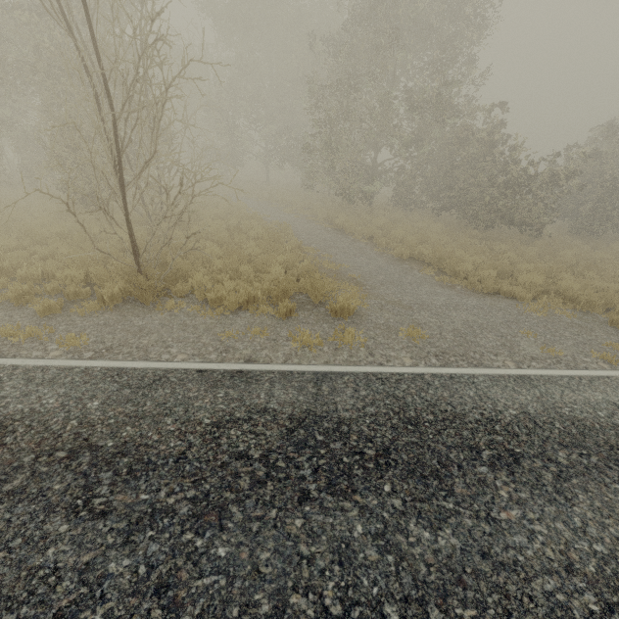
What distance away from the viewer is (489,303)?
8.58 metres

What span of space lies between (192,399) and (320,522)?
227cm

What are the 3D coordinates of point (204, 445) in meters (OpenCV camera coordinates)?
(-1.18, 1.52, 3.52)

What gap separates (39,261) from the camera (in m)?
8.86

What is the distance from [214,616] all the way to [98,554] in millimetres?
1067

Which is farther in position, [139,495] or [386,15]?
[386,15]

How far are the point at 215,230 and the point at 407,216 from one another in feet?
45.8

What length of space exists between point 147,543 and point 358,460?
2.10 metres

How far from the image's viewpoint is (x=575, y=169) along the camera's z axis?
45.6 ft

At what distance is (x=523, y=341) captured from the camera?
6747 mm

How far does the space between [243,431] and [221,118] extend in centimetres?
2647

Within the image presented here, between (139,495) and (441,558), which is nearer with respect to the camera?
(441,558)

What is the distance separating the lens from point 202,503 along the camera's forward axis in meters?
2.92

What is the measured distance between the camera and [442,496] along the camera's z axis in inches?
124

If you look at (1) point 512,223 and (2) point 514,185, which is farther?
(1) point 512,223

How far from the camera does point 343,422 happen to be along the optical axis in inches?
157

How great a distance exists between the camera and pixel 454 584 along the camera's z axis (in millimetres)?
2492

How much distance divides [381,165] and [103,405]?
21855 millimetres

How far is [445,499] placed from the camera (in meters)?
3.12

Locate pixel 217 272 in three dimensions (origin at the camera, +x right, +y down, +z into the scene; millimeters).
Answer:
(-2591, -1040, 8912)

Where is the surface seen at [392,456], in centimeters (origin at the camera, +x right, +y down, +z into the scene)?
(95, 168, 356)

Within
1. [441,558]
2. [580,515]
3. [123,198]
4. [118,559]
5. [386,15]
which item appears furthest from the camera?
[386,15]

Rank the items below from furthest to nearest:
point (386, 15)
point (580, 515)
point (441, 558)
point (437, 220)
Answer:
point (437, 220)
point (386, 15)
point (580, 515)
point (441, 558)
